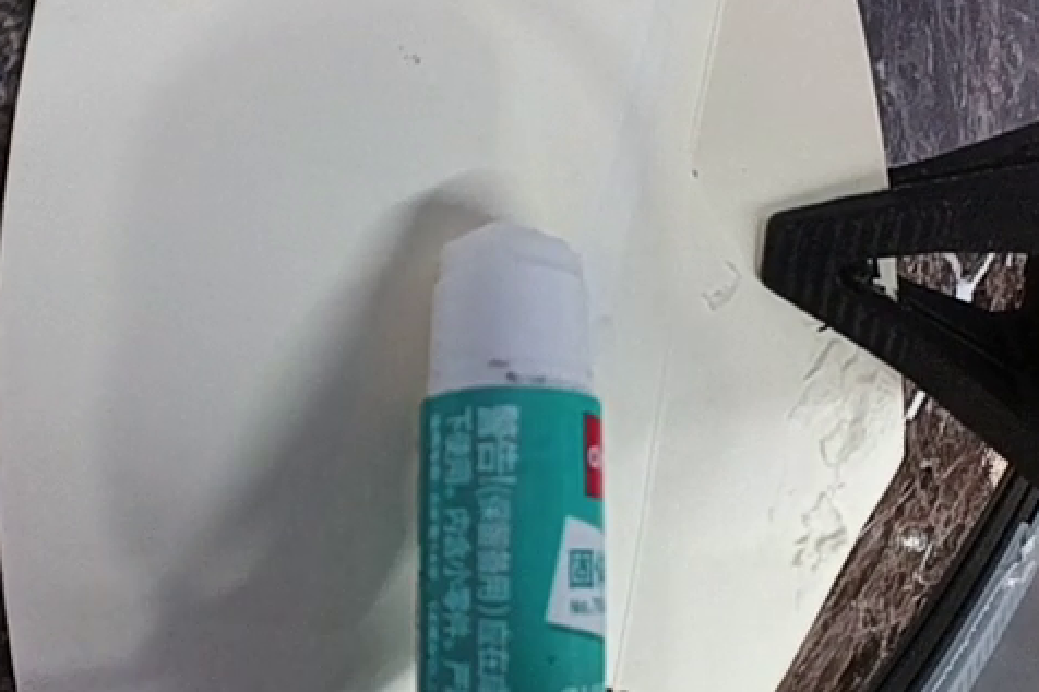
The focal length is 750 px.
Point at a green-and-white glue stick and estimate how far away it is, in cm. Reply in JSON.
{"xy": [520, 525], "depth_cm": 8.0}
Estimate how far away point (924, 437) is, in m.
0.214
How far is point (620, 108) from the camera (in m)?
0.122
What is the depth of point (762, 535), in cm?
15.5
